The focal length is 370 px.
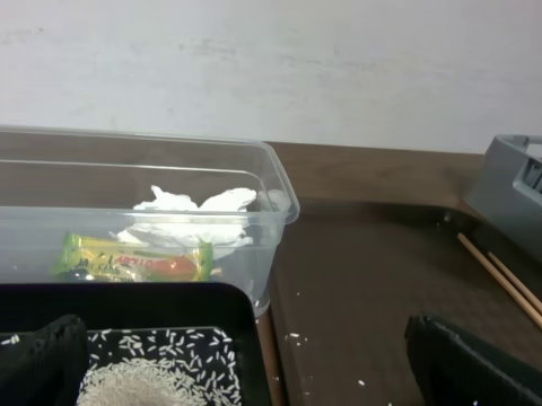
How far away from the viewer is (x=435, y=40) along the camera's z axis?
0.599 metres

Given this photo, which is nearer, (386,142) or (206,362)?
(206,362)

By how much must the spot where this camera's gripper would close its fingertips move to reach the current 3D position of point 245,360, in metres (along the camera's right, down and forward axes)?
(-0.010, 0.076, 0.160)

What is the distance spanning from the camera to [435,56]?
614 millimetres

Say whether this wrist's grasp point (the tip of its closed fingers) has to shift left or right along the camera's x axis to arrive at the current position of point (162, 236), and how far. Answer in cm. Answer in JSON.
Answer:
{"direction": "left", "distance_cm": 6.8}

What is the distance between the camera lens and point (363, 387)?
0.268 m

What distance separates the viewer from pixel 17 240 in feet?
0.750

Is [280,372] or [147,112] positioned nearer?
[280,372]

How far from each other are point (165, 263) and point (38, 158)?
0.174 m

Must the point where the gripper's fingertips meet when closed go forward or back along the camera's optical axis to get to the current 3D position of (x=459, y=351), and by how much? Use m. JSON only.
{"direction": "back", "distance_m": 0.020}

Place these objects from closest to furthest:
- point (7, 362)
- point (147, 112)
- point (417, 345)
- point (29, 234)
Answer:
point (7, 362) < point (417, 345) < point (29, 234) < point (147, 112)

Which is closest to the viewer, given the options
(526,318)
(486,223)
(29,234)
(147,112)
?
(29,234)

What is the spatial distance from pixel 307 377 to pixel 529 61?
676 mm

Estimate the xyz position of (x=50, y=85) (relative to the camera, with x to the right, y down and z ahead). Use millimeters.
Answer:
(-321, -172, 509)

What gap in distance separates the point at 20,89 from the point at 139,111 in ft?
0.550

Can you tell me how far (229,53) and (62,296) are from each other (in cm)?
42.0

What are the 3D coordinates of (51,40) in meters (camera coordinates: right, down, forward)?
(-0.302, -0.225, 0.480)

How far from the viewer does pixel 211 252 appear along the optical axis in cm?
26.5

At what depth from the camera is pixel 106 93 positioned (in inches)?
20.92

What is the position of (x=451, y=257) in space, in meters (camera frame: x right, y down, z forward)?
(0.202, 0.062, 0.428)

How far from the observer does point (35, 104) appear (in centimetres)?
51.8

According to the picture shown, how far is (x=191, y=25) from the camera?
511 mm

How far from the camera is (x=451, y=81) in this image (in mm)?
643

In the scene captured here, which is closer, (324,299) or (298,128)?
(324,299)

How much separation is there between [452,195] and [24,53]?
2.128ft

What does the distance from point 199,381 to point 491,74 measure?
2.237 ft

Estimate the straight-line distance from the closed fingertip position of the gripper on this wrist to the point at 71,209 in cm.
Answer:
18.1
